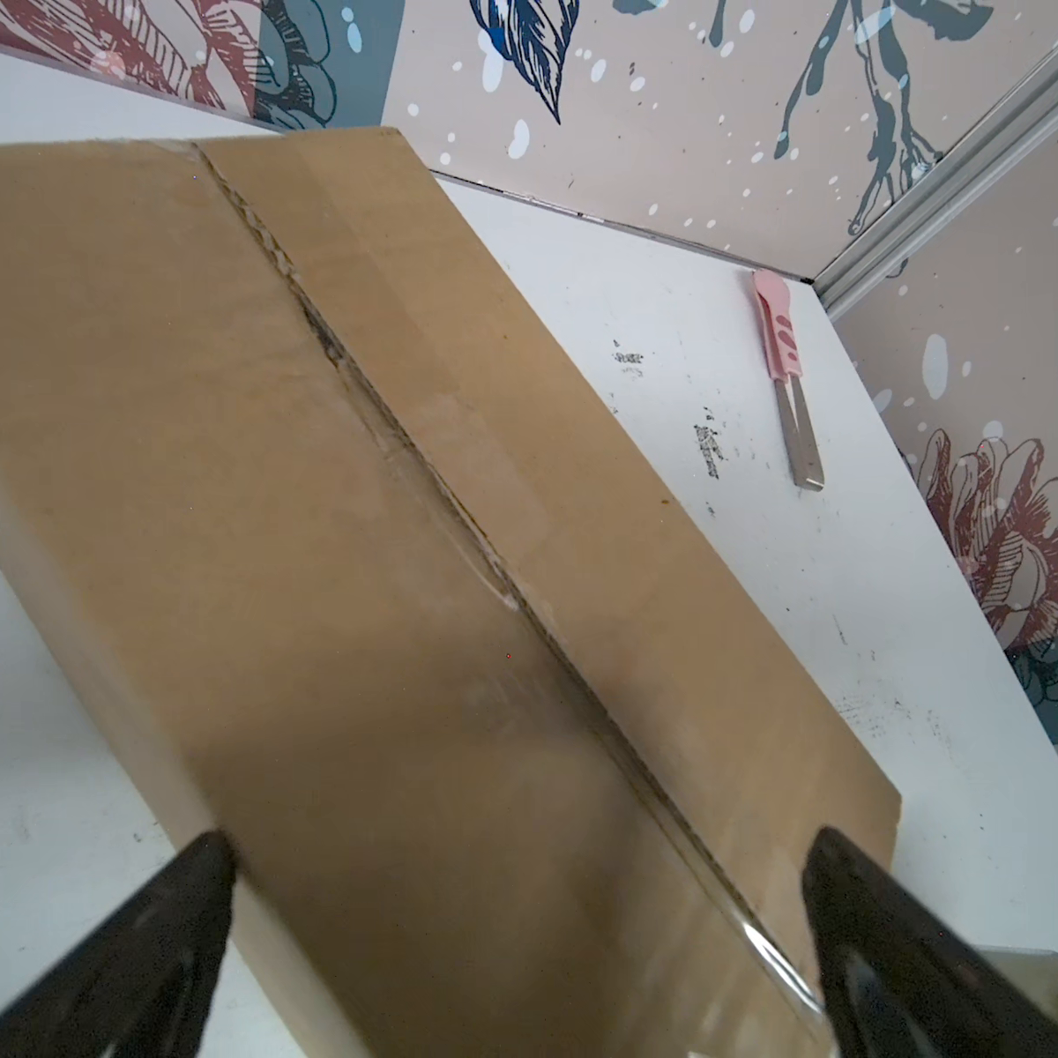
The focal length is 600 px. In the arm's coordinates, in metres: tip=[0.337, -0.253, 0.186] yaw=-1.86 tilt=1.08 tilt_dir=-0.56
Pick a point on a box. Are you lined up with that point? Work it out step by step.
Box: pixel (415, 651)
Where the gripper would land if lowered vertically: (474, 864)
Gap right in the picture ≈ -0.014 m
Gap up in the picture ≈ 0.033 m
Picture right, in the arm's axes = (cos(yaw), sin(yaw)) = (cos(-1.86), sin(-1.86)) = (-0.285, -0.958)
Picture up, in the arm's axes = (-sin(yaw), cos(yaw)) = (0.958, -0.285)
Move = gap right * picture right + gap up * picture up = -0.014 * (-0.285, -0.958) + 0.033 * (0.958, -0.285) = (0.036, 0.004) m
Goal = tip + move = (0.337, -0.253) + (0.036, 0.004) = (0.373, -0.249) m
Distance to move = sqrt(0.036^2 + 0.004^2) = 0.036 m
Lined up (within 0.02 m)? 0.036 >= 0.02, so no
